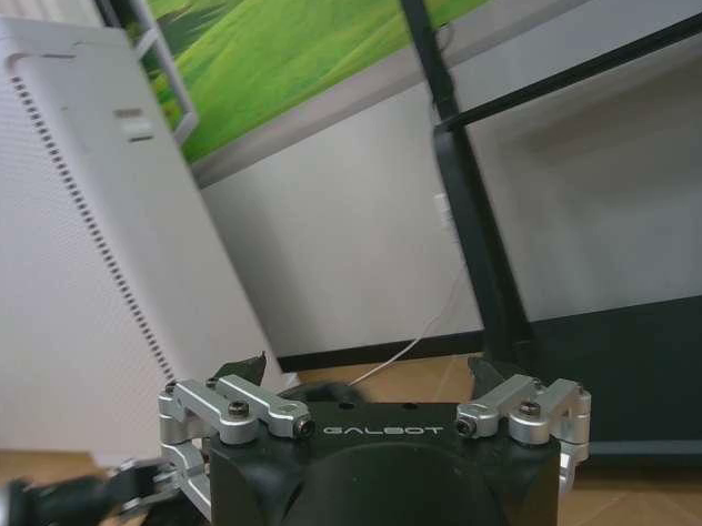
Between the spot at pixel (170, 109) and the spot at pixel (529, 79), the object deeper in the scene is the spot at pixel (170, 109).
The z-distance from the camera to the spot at pixel (289, 296) is 1.4 m.
distance from the spot at pixel (72, 421) to the spot at pixel (322, 266) is roughly 0.9 m
